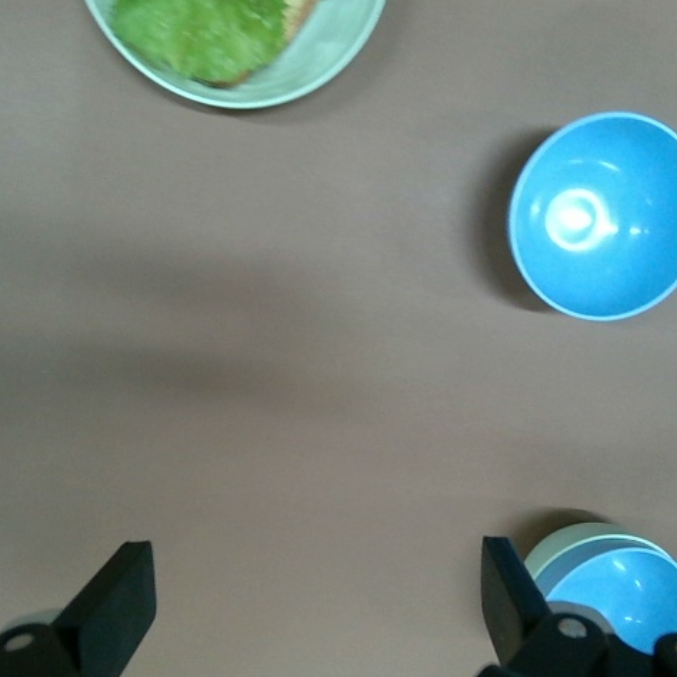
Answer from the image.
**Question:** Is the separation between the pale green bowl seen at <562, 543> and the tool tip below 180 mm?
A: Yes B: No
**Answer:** B

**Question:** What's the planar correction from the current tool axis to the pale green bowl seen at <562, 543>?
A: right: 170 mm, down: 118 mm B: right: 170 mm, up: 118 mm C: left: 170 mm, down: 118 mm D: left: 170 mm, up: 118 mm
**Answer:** A

